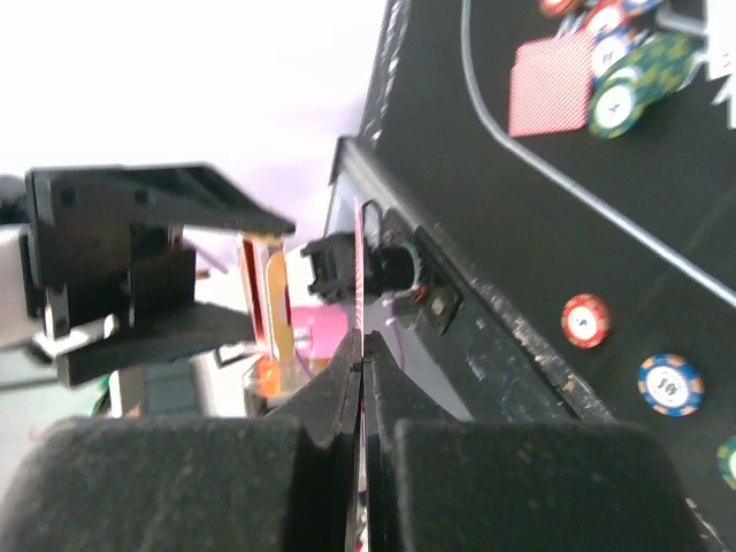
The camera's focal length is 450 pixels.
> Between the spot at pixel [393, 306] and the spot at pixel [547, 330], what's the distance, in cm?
The actual distance between the spot at pixel [393, 306] and the spot at pixel [547, 330] is close to 29.1 cm.
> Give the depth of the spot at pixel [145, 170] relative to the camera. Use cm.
The spot at pixel [145, 170] is at a depth of 24.8 cm.
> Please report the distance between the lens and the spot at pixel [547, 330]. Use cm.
The camera sees the spot at pixel [547, 330] at a depth of 41.2 cm.
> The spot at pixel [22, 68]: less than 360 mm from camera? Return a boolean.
False
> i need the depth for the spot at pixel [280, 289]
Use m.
In camera coordinates, the spot at pixel [280, 289] has a depth of 0.252 m.
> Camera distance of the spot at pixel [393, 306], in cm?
The camera is separated from the spot at pixel [393, 306] by 67.3 cm.
